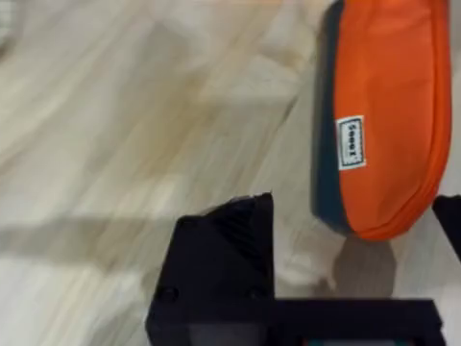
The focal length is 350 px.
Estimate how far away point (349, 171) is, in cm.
23.1
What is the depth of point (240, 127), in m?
0.27
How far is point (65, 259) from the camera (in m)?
0.21
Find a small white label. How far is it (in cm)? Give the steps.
Position in the image: (351, 144)
Edge pixels: (349, 117), (352, 169)
Span in the image = sqrt((352 - 349)^2 + (169 - 117)^2) = 52 px
Actual span: about 3.7 cm
Depth = focal length * actual span / span in the image = 350 * 3.7 / 52 = 24.9 cm
